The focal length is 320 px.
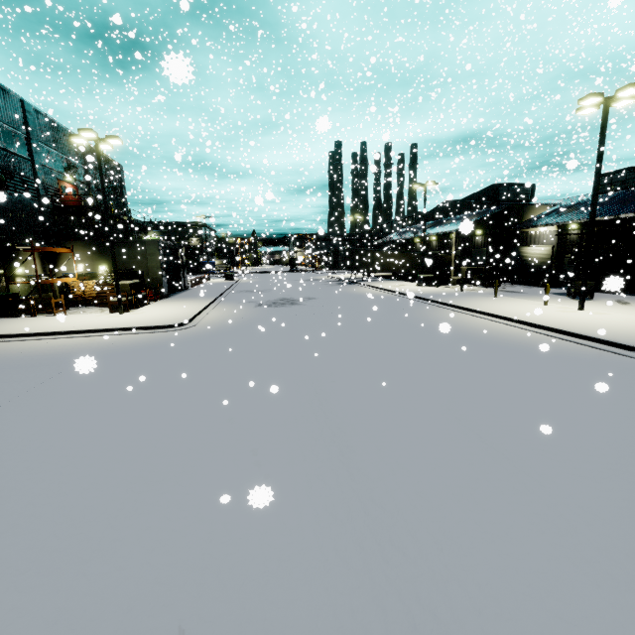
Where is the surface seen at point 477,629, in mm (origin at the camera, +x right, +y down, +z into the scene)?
(1401, 2728, 2775)

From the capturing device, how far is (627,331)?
38.7ft

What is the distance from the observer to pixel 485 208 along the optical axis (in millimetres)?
35938

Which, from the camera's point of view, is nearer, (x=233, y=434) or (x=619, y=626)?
(x=619, y=626)

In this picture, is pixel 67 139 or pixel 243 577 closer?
pixel 243 577

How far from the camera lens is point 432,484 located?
454cm

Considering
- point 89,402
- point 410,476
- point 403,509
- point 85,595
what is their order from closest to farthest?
1. point 85,595
2. point 403,509
3. point 410,476
4. point 89,402

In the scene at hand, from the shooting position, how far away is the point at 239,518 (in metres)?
4.05

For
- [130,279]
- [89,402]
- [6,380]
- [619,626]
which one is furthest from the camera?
[130,279]

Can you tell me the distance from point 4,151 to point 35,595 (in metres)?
29.1

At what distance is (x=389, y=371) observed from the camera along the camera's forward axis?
9.12 metres

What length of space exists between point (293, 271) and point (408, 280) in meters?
36.8

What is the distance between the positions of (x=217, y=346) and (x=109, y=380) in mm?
3909

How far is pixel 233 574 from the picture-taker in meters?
3.32

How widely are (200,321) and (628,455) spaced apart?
55.5ft

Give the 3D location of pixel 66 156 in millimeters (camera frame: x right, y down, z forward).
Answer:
(-22279, -14338, 28234)

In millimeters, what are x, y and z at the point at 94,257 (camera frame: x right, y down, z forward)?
(-18032, -4859, 25703)

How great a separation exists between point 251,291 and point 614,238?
34482 millimetres

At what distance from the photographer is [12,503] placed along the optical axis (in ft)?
14.5

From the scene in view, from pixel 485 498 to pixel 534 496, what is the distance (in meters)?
0.66

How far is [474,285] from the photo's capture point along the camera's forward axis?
31.2 metres

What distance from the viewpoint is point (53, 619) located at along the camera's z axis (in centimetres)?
294

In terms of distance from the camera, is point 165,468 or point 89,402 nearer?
point 165,468
